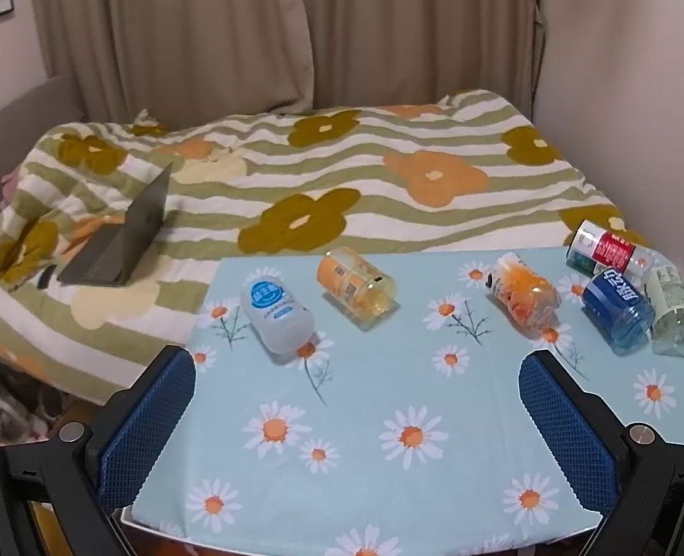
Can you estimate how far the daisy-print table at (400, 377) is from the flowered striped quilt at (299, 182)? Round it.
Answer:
Just about 78 centimetres.
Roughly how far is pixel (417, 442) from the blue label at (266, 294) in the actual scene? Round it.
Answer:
I'd say 22 centimetres.
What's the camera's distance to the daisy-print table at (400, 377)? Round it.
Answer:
40 centimetres from the camera.
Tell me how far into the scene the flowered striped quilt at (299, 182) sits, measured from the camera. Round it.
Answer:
I'd say 106 centimetres.
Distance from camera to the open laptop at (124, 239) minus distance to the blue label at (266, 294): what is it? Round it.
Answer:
About 32 centimetres.
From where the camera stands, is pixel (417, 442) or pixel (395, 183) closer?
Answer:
Pixel (417, 442).
